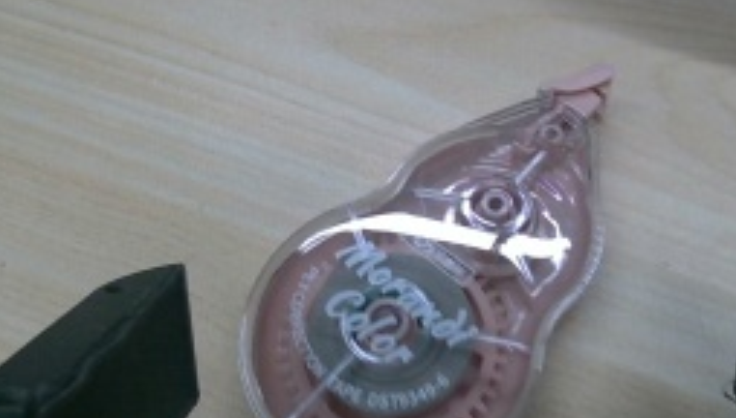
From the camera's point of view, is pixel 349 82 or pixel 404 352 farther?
pixel 349 82

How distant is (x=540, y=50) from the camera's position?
5.82 inches

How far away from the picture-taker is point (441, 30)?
6.10 inches

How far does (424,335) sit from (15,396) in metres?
0.062

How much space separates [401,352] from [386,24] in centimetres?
8.8

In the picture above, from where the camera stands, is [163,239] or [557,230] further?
[163,239]

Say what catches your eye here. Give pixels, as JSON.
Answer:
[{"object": "pink transparent correction-tape dispenser", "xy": [421, 323]}]

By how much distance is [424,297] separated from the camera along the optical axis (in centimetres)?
10.7

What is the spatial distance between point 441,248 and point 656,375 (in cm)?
4.5

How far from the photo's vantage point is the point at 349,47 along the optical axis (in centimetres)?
15.6

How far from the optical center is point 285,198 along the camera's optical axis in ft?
0.454

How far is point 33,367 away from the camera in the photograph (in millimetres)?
65

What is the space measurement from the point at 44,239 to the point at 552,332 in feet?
0.360

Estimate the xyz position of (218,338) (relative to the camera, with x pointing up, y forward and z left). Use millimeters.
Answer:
(-26, 125, 29)

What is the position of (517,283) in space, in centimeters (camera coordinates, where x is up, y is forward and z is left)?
(-1.3, 11.0, -2.7)

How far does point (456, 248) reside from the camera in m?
0.113

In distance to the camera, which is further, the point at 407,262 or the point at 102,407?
the point at 407,262

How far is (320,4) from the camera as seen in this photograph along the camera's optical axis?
0.164 meters
